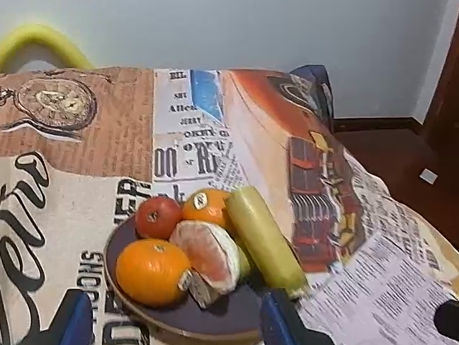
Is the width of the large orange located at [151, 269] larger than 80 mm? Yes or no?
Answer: no
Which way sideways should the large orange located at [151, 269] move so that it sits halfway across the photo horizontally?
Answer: right
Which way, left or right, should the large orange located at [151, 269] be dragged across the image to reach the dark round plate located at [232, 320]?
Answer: right
